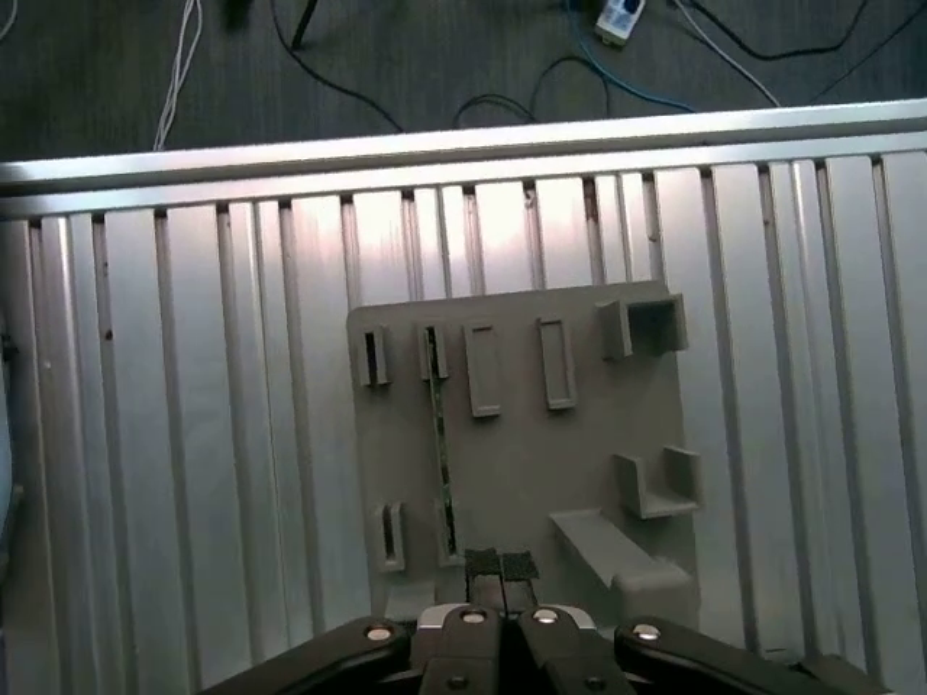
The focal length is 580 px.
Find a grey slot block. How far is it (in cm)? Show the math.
Pixel: (658, 488)
Opposite edges: (620, 489), (700, 476)
Apparent span = √((700 - 620)² + (489 - 476)²) = 81 px
True span ≈ 4.7 cm
Depth = focal length · true span / apparent span = 580 · 4.7 / 81 = 33.7 cm
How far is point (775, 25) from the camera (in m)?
1.262
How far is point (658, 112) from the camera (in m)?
1.232
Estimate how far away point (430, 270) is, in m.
0.371
